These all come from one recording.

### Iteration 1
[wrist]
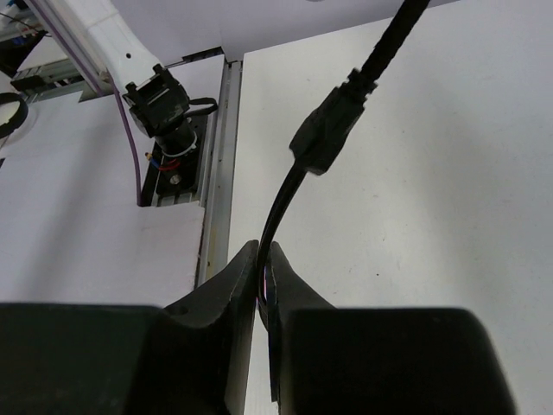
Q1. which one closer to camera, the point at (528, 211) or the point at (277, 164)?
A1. The point at (528, 211).


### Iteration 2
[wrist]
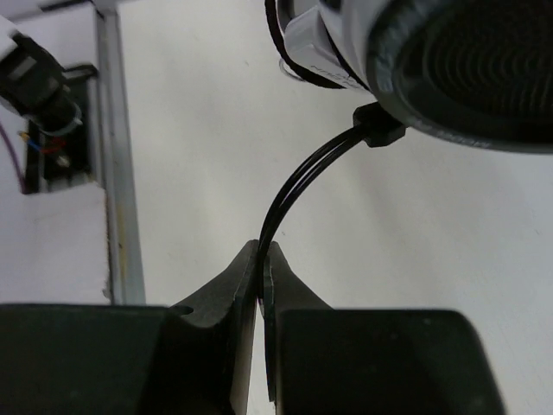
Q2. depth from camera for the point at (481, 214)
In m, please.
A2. 0.422m.

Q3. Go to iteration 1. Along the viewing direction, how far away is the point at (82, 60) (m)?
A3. 0.716m.

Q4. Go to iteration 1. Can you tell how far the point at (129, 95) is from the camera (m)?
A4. 0.463m.

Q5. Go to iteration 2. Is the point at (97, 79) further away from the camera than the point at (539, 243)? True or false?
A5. True.

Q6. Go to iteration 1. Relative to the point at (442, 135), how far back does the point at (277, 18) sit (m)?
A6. 0.250m.

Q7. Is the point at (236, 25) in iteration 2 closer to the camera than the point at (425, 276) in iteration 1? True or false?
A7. False.

